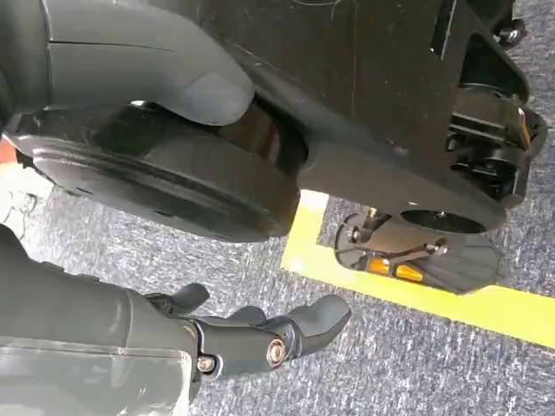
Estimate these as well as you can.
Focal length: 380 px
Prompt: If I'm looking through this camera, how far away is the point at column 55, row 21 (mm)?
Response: 66 mm.

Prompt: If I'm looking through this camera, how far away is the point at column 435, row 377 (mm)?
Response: 296 mm.

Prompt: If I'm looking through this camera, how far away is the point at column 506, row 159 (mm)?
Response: 132 mm.

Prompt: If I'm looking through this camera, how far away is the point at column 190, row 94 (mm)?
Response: 81 mm.

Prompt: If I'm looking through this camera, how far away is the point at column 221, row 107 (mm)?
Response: 84 mm.

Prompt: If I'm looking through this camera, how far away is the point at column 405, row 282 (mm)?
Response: 328 mm.

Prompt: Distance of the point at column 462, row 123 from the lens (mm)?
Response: 128 mm.

